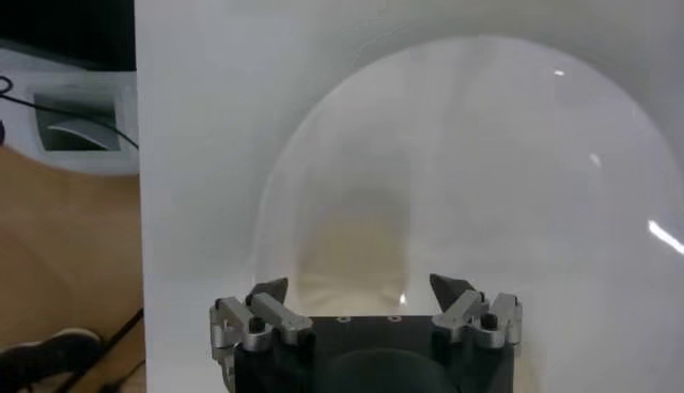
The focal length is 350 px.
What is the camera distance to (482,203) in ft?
0.86

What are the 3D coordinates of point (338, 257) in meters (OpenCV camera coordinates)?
(-0.005, 0.040, 0.258)

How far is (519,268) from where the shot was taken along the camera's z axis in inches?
10.47

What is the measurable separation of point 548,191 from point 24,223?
4.113 ft

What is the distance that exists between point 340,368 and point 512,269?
18.7 cm

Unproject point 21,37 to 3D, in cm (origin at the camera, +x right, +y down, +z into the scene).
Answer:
(-52.5, -26.9, 56.9)

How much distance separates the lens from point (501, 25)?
0.852 feet

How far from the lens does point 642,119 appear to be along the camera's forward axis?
241 mm

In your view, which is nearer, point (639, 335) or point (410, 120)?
point (410, 120)

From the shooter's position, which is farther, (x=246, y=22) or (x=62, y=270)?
(x=62, y=270)

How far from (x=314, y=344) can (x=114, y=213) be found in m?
1.03

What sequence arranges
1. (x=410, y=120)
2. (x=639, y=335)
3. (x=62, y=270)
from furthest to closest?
(x=62, y=270) → (x=639, y=335) → (x=410, y=120)

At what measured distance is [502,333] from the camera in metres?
0.15

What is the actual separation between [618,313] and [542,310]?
0.06m

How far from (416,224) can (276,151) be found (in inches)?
4.63

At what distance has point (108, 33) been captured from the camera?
67.0 cm

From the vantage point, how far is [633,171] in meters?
0.25

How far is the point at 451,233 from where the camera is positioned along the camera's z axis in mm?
264

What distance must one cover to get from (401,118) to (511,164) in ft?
0.29

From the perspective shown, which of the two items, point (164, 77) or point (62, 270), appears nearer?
point (164, 77)

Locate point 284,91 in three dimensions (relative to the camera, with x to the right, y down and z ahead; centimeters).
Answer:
(-4.4, -8.3, 26.0)

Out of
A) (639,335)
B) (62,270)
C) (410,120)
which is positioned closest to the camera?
(410,120)

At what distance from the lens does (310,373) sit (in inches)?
5.20
